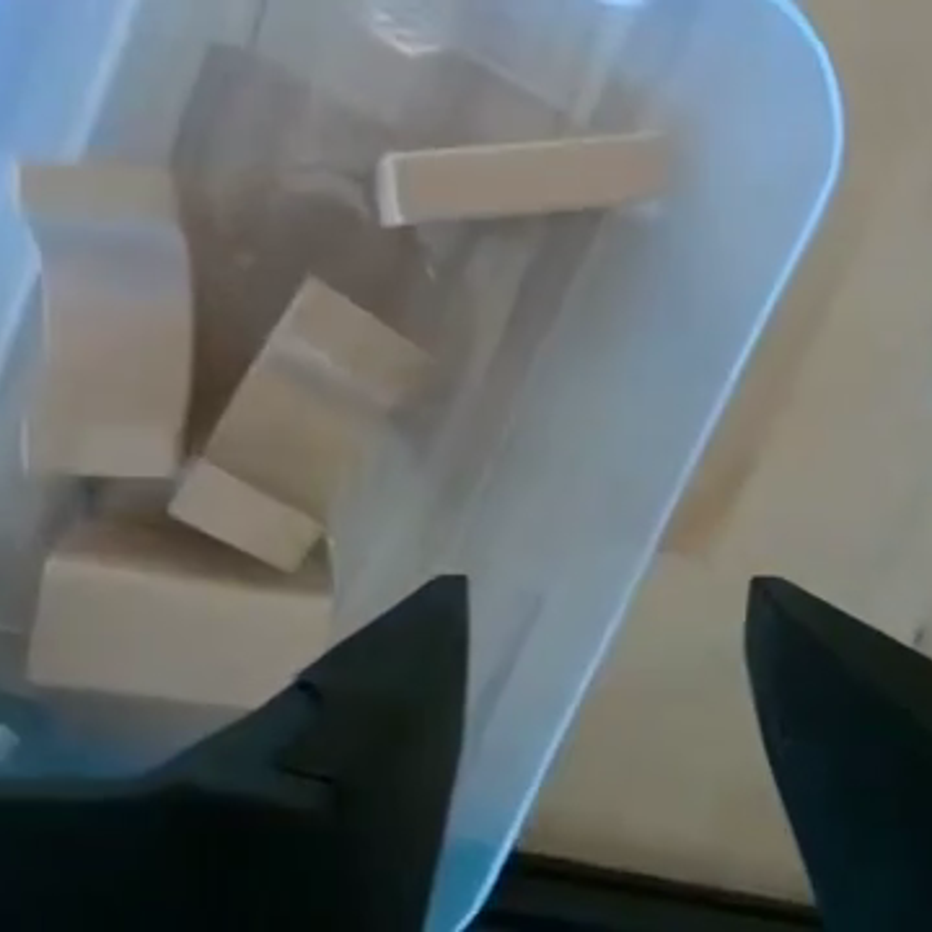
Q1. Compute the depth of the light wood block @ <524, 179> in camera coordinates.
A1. 18.2 centimeters

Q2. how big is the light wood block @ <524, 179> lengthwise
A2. 6.7 centimeters

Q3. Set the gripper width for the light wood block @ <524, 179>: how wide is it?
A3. 1.4 centimeters

